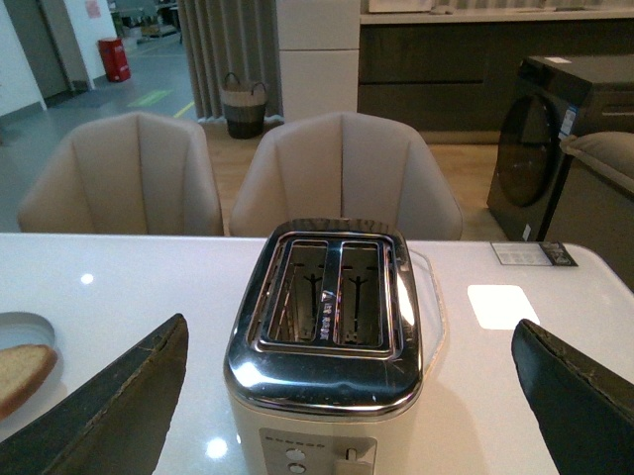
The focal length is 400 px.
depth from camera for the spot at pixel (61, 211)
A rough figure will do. Around 92cm
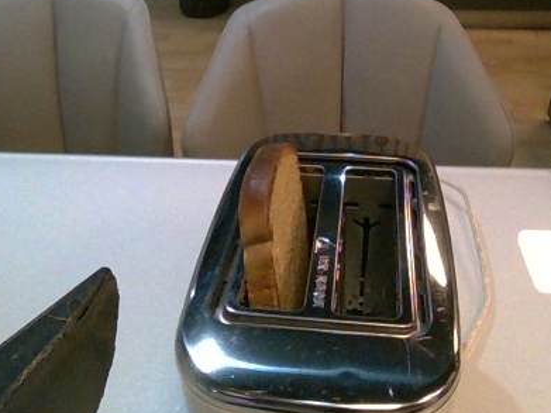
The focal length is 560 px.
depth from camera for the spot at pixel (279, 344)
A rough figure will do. Around 29cm
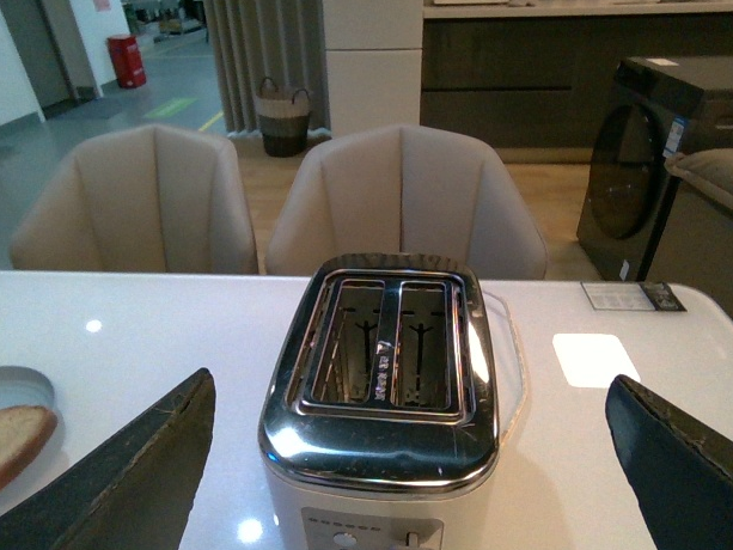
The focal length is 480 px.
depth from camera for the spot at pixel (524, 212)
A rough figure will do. Around 85cm
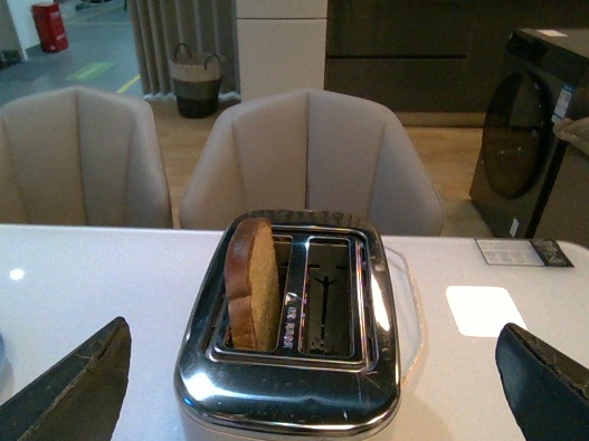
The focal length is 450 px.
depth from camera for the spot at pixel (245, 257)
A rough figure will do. Around 32cm
